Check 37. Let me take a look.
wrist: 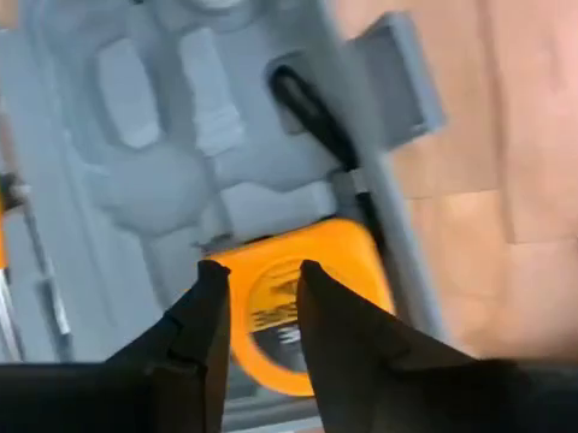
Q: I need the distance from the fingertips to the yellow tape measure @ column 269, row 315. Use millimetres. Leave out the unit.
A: 28
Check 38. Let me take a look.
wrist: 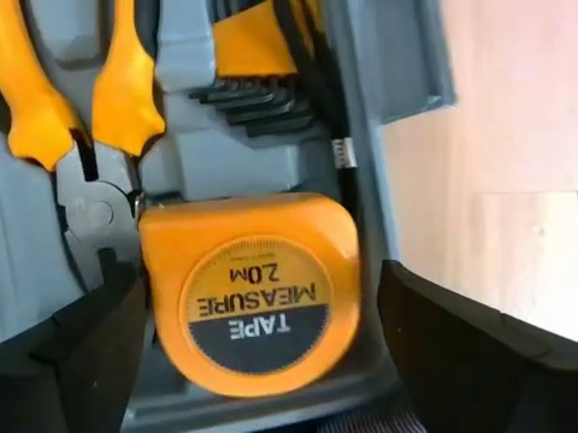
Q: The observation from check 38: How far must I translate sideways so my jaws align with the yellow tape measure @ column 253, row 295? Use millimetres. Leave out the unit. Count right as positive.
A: -5
